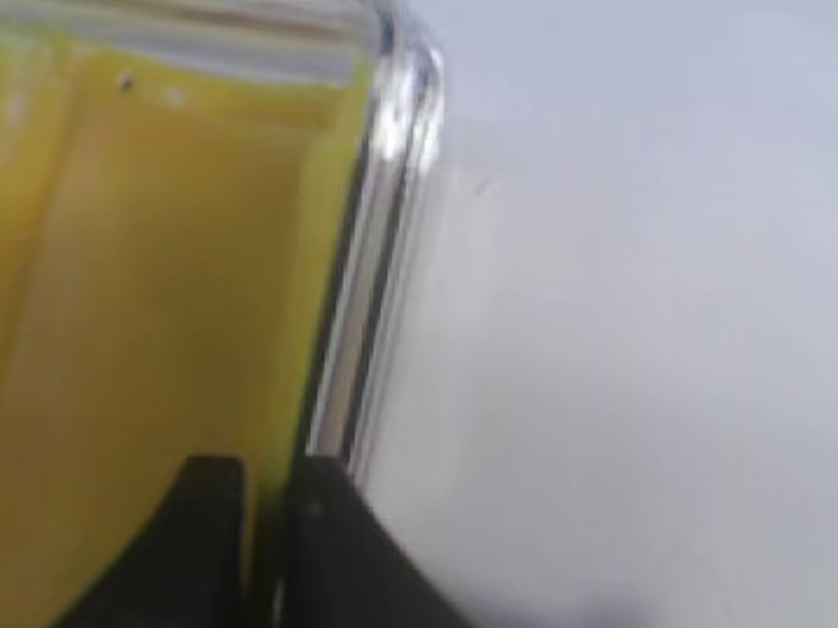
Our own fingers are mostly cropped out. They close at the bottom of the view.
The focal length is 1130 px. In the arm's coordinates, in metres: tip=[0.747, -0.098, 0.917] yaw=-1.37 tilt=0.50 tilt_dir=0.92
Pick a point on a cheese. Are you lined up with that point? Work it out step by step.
Cheese: at (101, 349)
Where the gripper would land: (412, 507)
Error right in the image ≈ -0.036 m
Error up in the image ≈ 0.027 m
Image right, in the arm's axes = (cos(yaw), sin(yaw)) = (cos(-1.37), sin(-1.37)) = (0.199, -0.980)
Image up, in the arm's axes = (-sin(yaw), cos(yaw)) = (0.980, 0.199)
Move = error right × image right + error up × image up = -0.036 × (0.199, -0.980) + 0.027 × (0.980, 0.199) = (0.019, 0.041) m
Goal = tip + move = (0.747, -0.098) + (0.019, 0.041) = (0.766, -0.057) m
Distance to move = √(0.019² + 0.041²) = 0.045 m
Lined up (within 0.02 m)? 0.045 ≥ 0.02, so no
